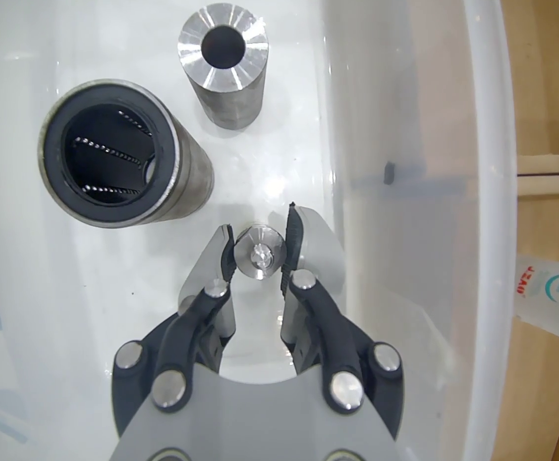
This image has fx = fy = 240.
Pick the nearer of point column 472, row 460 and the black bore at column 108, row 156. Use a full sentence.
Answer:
The nearer to the camera, of point column 472, row 460 and the black bore at column 108, row 156, is point column 472, row 460.
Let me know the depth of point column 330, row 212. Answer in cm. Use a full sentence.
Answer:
Point column 330, row 212 lies at roughly 16 centimeters from the camera.
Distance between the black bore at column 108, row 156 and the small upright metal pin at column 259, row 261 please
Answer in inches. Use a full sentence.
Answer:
In the real scene, the black bore at column 108, row 156 and the small upright metal pin at column 259, row 261 are separated by 3 inches, point to point.
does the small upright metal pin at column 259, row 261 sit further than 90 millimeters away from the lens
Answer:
yep
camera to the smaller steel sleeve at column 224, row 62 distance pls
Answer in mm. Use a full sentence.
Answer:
The smaller steel sleeve at column 224, row 62 is at a depth of 100 millimeters.
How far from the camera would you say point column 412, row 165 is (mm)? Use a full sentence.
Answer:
Measured from the camera, point column 412, row 165 is 88 millimeters away.
